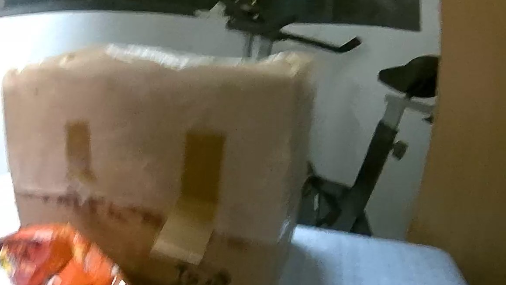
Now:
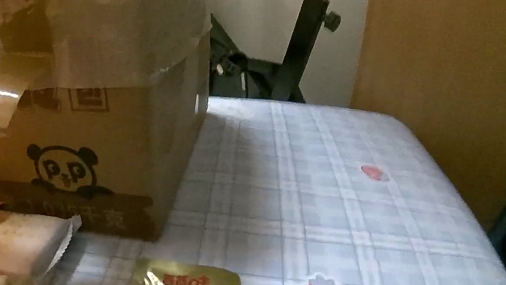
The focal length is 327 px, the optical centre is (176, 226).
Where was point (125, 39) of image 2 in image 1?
[269, 212]
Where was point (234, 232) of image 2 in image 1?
out of view
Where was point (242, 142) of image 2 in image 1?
[317, 272]
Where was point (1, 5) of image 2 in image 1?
[184, 163]
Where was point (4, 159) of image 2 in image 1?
[154, 263]
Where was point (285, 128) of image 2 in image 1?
[350, 260]
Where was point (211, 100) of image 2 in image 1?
[295, 230]
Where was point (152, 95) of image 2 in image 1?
[276, 248]
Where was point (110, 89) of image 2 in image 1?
[251, 239]
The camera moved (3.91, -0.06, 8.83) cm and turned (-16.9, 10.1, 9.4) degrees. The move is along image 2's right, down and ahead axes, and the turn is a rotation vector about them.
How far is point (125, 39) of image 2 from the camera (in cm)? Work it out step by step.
Match in image 1: (269, 212)
Lens distortion: too large to triangulate
Estimated depth ≈ 12.0 cm
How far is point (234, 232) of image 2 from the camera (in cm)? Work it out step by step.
Match in image 1: out of view, so can't triangulate
Estimated depth ≈ 21.1 cm
